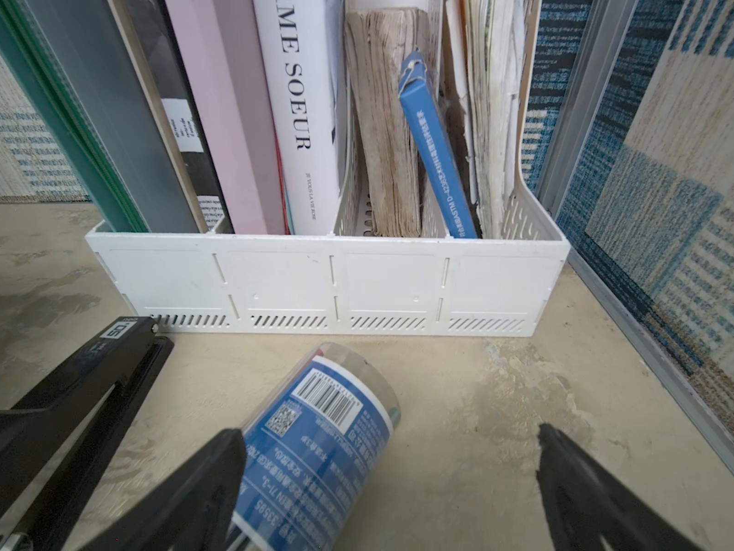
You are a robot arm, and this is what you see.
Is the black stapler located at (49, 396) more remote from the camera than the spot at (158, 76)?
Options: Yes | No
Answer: No
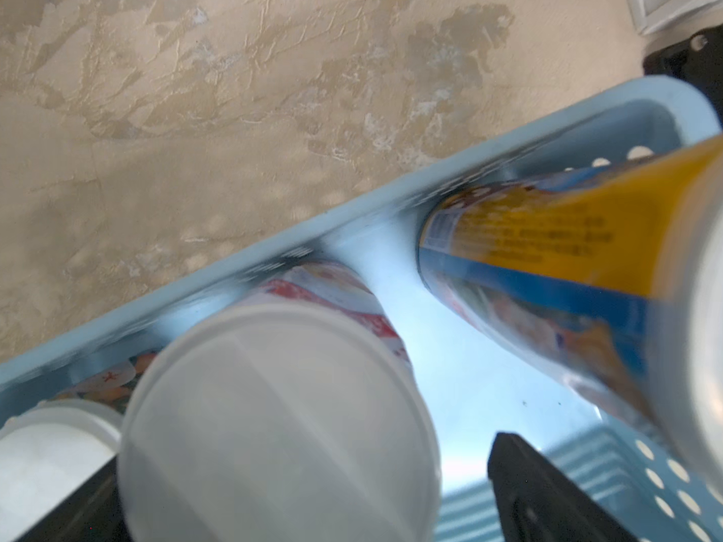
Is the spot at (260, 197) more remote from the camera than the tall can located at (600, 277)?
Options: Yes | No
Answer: Yes
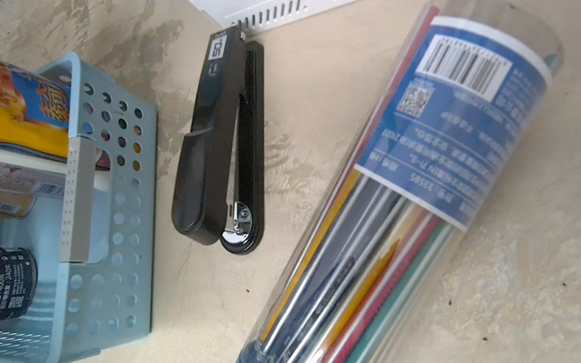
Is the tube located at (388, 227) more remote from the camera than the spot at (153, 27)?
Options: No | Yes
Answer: No
